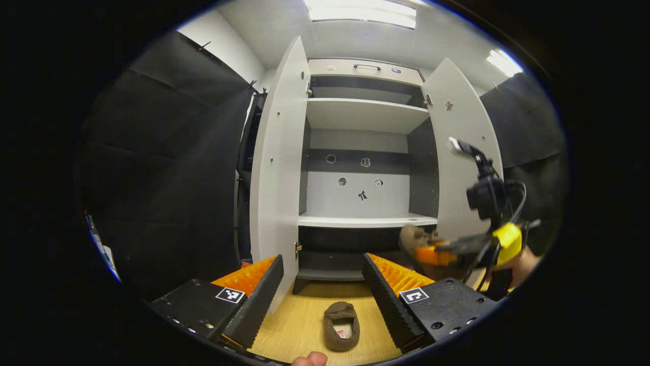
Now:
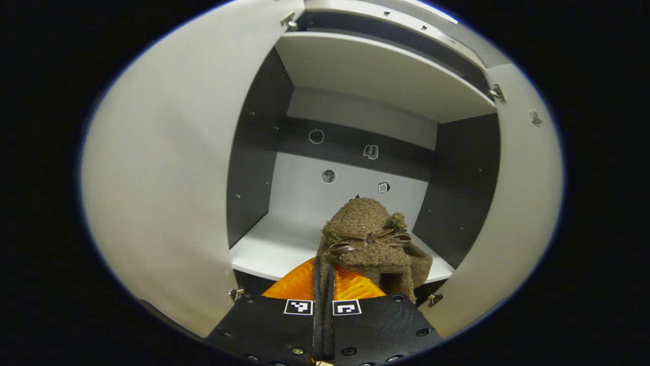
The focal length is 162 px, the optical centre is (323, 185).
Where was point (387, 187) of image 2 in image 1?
[381, 182]
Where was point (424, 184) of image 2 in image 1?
[407, 176]
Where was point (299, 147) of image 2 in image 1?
[321, 166]
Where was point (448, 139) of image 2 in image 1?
[413, 143]
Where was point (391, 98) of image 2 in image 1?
[371, 127]
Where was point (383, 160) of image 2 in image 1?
[375, 166]
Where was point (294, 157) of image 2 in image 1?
[319, 173]
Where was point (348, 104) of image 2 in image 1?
[346, 136]
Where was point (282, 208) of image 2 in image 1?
[315, 207]
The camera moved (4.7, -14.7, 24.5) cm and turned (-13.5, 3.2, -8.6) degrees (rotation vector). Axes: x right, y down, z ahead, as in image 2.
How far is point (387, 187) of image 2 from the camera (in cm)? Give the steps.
Match in image 1: (381, 182)
Lens distortion: small
With the camera's turn undone = (381, 182) rotated by (13.5, -3.2, 8.6) degrees = (375, 152)
Parallax in y = 152 - 187 = -35 px
Pixels from centre = 152 - 185 = -33 px
Depth = (focal length * move down - pixels from centre * move ahead) / parallax = (162 * (-14.7) - (-33) * 24.5) / (-35) = (-2381.4 - (-808.5)) / (-35) = -1572.9 / (-35) = 44.9 cm
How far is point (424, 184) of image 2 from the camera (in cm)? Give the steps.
Match in image 1: (407, 176)
Lens distortion: too large to triangulate
Depth by eye ≈ 44.6 cm
